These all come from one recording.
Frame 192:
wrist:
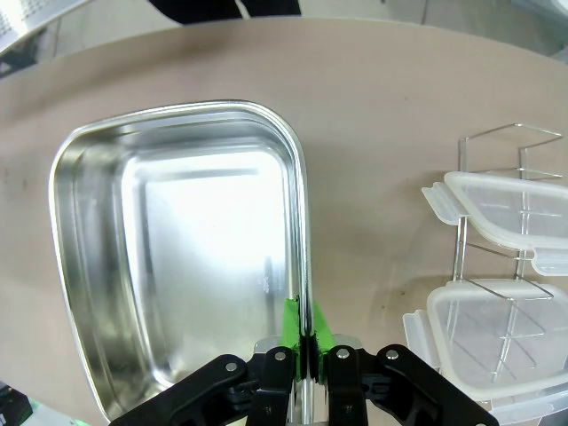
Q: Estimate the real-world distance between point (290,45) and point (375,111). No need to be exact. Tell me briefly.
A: I get 0.12 m.
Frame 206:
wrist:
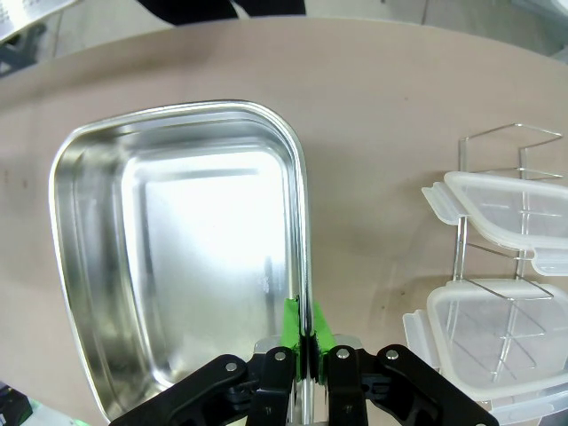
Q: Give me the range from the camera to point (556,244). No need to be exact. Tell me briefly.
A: Somewhere near 0.16 m.
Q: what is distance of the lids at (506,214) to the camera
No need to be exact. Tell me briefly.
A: Its depth is about 0.30 m.
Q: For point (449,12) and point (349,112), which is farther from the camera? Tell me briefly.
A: Point (449,12) is more distant.
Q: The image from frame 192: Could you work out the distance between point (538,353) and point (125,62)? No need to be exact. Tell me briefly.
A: Roughly 0.66 m in a straight line.
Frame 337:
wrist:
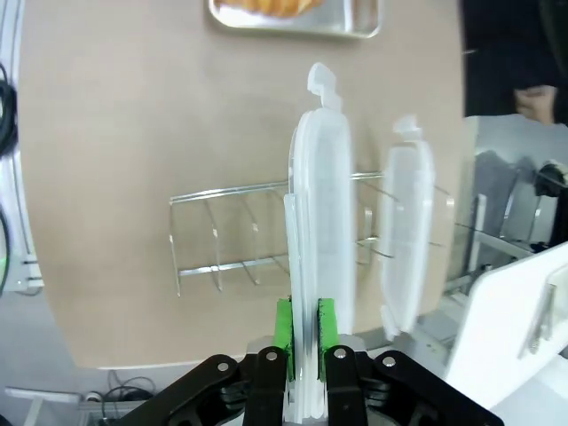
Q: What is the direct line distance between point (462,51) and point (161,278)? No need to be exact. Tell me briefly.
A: Straight line: 0.53 m.
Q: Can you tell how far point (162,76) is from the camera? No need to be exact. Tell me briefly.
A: Approximately 0.30 m.
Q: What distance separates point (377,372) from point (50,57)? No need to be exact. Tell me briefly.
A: They're about 0.40 m apart.
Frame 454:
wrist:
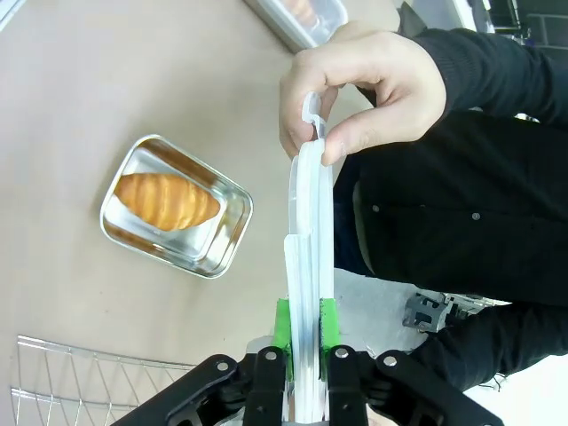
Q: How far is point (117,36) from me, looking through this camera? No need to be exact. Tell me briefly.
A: About 0.31 m.
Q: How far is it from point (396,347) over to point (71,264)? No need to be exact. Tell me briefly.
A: The distance is about 3.58 m.
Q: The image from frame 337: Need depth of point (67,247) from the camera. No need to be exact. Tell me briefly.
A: Roughly 0.31 m.
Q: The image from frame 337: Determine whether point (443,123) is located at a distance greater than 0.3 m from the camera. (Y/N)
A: Y.
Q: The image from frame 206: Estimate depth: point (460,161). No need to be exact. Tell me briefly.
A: It's about 0.31 m away.
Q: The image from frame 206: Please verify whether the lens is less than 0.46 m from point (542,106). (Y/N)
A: Y.
